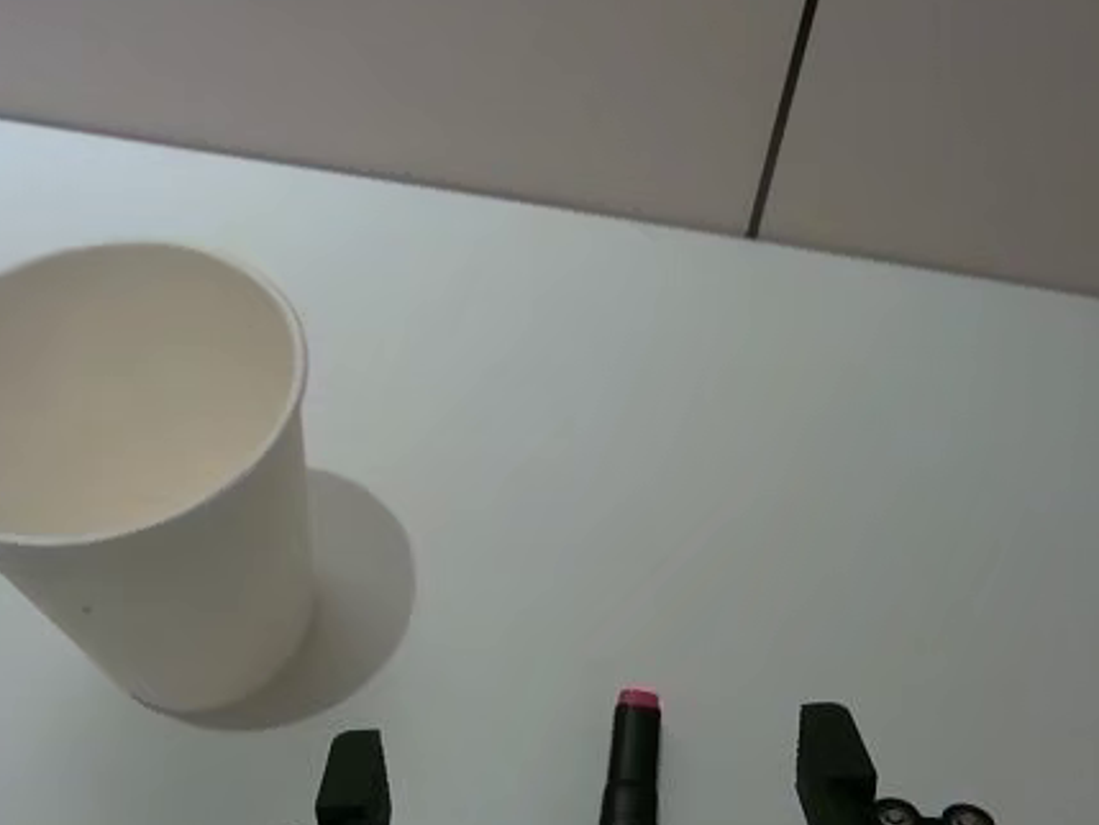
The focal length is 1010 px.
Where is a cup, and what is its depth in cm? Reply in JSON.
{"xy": [93, 418], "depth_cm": 26.6}
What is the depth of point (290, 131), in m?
0.427
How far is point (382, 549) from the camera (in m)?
0.337
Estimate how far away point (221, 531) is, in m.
0.216
